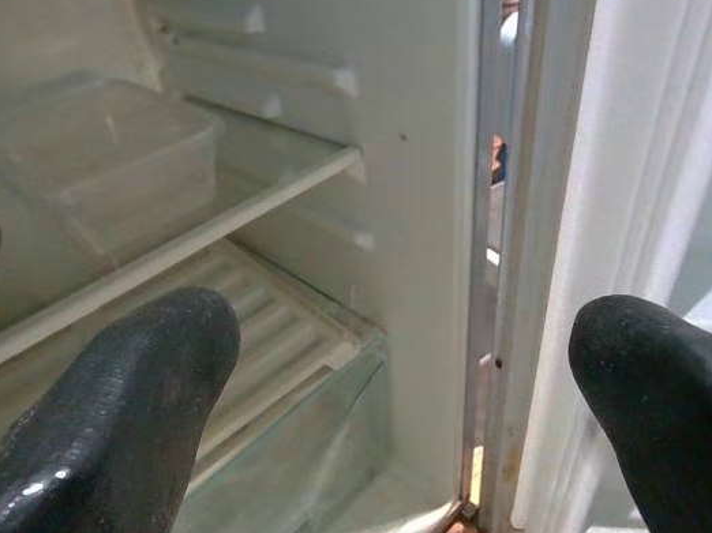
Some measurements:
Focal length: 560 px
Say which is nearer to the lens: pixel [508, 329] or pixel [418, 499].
Pixel [508, 329].

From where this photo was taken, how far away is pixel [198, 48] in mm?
456 millimetres.

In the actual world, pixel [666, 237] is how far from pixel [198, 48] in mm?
382 millimetres.

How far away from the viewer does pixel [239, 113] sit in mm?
463 millimetres.

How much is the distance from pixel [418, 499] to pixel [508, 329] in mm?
292 millimetres.

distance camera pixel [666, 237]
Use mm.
221 millimetres.

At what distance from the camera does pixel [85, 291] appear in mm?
288 millimetres.

